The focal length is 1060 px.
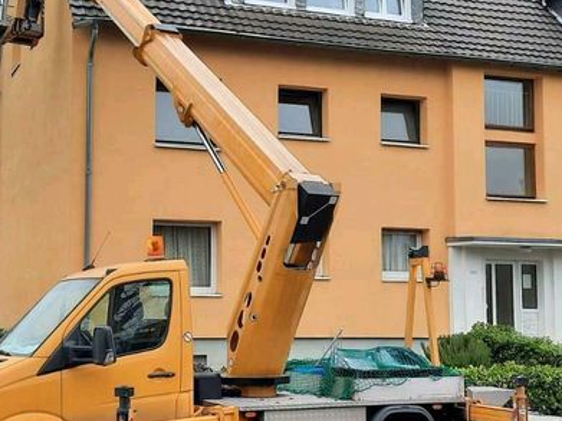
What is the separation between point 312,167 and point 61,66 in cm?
469

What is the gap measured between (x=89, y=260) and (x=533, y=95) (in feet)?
30.8

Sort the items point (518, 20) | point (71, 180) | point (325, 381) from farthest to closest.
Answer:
1. point (518, 20)
2. point (71, 180)
3. point (325, 381)

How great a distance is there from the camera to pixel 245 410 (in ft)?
32.2

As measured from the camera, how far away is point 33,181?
65.5ft

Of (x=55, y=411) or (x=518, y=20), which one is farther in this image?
(x=518, y=20)

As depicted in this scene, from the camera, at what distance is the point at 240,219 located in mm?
17913

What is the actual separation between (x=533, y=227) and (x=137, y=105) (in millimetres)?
7844

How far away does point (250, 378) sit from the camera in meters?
10.5

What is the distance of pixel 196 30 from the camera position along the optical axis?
17278mm

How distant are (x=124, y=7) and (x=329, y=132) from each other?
597 cm

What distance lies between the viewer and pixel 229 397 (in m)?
10.4

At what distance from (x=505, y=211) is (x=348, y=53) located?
4.19m

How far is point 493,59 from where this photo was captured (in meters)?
19.8

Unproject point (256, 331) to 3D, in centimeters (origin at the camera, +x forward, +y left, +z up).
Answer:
(1017, 24, -116)

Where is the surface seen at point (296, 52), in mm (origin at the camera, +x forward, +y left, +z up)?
(18488, -270, 2763)

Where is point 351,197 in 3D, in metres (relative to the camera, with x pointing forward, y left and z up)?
(18.59, -1.23, 0.23)

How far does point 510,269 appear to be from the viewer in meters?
20.2

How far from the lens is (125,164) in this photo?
1715 centimetres

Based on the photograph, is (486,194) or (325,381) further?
(486,194)

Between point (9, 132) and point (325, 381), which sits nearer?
point (325, 381)

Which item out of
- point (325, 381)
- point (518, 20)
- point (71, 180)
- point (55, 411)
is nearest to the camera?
point (55, 411)

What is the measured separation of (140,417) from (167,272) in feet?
4.47
